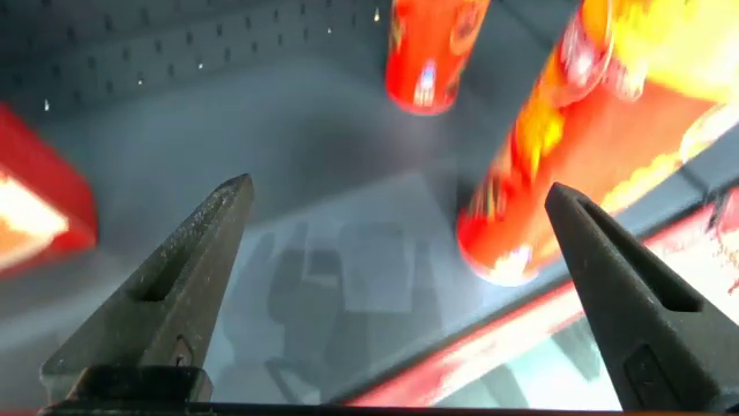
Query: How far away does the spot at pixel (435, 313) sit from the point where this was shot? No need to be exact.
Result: 25cm
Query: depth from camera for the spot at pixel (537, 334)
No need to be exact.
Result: 26cm
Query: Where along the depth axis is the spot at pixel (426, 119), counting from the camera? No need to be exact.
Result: 33cm
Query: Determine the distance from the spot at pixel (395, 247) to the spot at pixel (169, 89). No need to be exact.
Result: 24cm
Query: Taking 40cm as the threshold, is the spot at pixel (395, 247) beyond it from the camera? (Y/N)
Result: N
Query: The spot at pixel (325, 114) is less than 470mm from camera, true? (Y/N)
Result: Y
